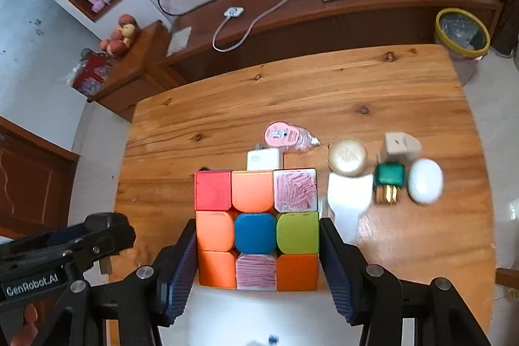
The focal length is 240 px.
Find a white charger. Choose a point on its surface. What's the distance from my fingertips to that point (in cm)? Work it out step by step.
Where the fingertips would meet: pixel (262, 227), depth ≈ 12.9 cm
White charger: pixel (263, 159), depth ≈ 31.6 cm
Forward = object depth - fingertip depth = 31.6 - 12.9 = 18.7 cm
Right of the fingertips ≈ 0.2 cm
Down from the fingertips ≈ -3.8 cm
Distance = sqrt(forward^2 + right^2 + down^2) = sqrt(18.7^2 + 0.2^2 + (-3.8)^2) = 19.1 cm
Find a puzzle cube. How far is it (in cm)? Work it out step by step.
Position in the image: (255, 229)
Opposite edges: (234, 234), (275, 234)
Apparent size = 275 - 234 = 41 px
Actual size ≈ 1.7 cm
Depth = focal length * actual size / apparent size = 240 * 1.7 / 41 = 10.0 cm
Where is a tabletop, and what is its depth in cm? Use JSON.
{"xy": [218, 118], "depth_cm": 40.6}
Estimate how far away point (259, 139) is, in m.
0.361
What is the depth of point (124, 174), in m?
0.455
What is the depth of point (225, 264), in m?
0.097
